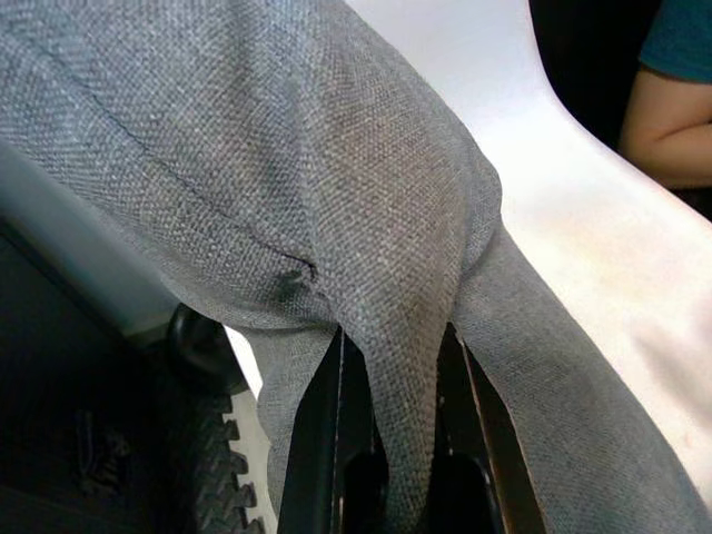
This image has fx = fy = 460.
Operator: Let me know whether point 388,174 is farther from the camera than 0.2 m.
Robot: Nope.
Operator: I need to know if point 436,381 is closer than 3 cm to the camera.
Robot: Nope.
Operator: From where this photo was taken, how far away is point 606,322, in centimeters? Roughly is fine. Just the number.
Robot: 38
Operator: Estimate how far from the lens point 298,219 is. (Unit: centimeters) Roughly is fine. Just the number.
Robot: 7
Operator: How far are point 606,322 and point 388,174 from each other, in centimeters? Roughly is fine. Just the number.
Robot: 37
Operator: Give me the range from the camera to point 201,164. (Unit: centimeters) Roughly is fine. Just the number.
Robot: 7
